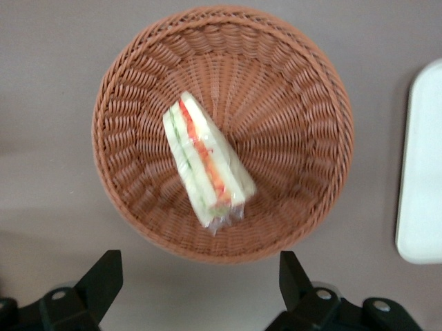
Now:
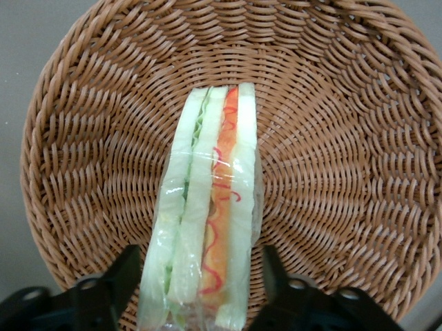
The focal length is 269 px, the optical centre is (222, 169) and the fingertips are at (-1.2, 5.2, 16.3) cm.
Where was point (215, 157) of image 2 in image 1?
[192, 141]
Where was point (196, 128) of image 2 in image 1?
[176, 134]
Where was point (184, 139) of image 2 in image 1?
[174, 143]
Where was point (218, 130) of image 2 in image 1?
[185, 127]
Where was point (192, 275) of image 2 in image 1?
[211, 194]
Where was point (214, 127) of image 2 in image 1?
[183, 127]
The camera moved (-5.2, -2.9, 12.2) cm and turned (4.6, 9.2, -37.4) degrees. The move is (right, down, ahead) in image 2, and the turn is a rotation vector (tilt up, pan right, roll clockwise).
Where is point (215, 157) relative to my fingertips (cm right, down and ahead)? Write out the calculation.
Same point in image 1: (192, 141)
Lens distortion: small
Corrected for the turn = (192, 141) rotated by (-4.6, -9.2, 37.4) degrees = (168, 134)
Disparity in x = 168 − 215 = -47 px
Pixels from centre = 168 − 222 = -54 px
Depth = (focal length × move right − pixels from centre × move ahead) / disparity = (269 × (-5.2) − (-54) × 12.2) / (-47) = (-1398.8 − (-658.8)) / (-47) = -740 / (-47) = 15.7 cm
Right of the camera = (x − centre x) × depth / focal length = (215 − 222) × 15.7 / 269 = -0.4 cm
Down from the camera = (y − centre y) × depth / focal length = (157 − 169) × 15.7 / 269 = -0.7 cm
Offset = (right, down, depth) − fingertips = (-0.4, -0.7, 15.7) − (-1.2, 5.2, 16.3) = (0.8, -5.9, -0.6) cm
Would closing now pinch that exact spot? no
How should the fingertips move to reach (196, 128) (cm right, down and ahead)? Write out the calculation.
Same point in image 1: (176, 134)
Lens distortion: small
Corrected for the turn = (176, 134) rotated by (-4.6, -9.2, 37.4) degrees = (159, 119)
Disparity in x = 159 − 196 = -37 px
Pixels from centre = 159 − 222 = -63 px
Depth = (focal length × move right − pixels from centre × move ahead) / disparity = (269 × (-5.2) − (-63) × 12.2) / (-37) = (-1398.8 − (-768.6)) / (-37) = -630.2 / (-37) = 17.0 cm
Right of the camera = (x − centre x) × depth / focal length = (196 − 222) × 17.0 / 269 = -1.6 cm
Down from the camera = (y − centre y) × depth / focal length = (128 − 169) × 17.0 / 269 = -2.6 cm
Offset = (right, down, depth) − fingertips = (-1.6, -2.6, 17.0) − (-1.2, 5.2, 16.3) = (-0.4, -7.8, 0.7) cm
Would closing now pinch that exact spot? no
